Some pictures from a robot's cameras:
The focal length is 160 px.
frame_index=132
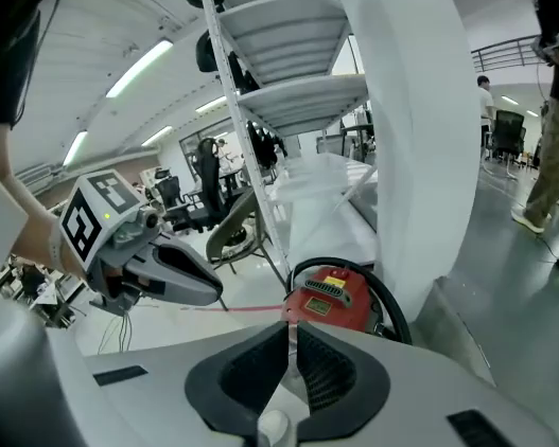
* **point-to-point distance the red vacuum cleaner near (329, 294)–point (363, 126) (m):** 2.742
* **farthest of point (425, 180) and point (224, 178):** point (224, 178)
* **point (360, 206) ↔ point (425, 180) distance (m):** 1.054
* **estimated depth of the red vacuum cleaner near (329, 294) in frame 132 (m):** 0.352
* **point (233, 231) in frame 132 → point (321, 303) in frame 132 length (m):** 0.486
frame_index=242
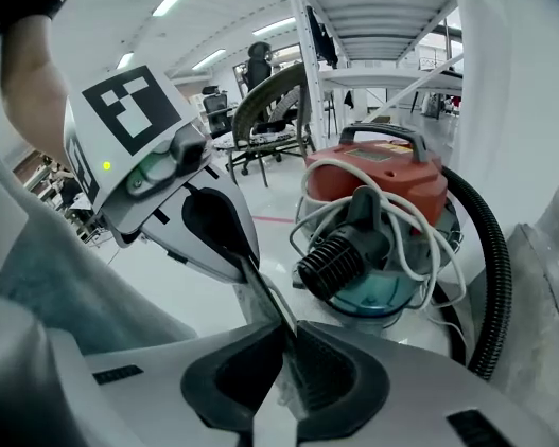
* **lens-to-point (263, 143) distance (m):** 0.671
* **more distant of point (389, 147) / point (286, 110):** point (286, 110)
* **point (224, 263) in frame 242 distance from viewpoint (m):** 0.137
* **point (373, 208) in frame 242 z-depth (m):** 0.137
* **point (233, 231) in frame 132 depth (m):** 0.705
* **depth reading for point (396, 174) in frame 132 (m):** 0.382
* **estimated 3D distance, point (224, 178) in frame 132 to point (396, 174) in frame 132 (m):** 1.755
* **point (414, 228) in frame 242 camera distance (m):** 0.141
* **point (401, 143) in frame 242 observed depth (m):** 0.244
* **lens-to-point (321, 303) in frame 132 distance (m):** 0.374
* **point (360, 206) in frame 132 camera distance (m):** 1.294
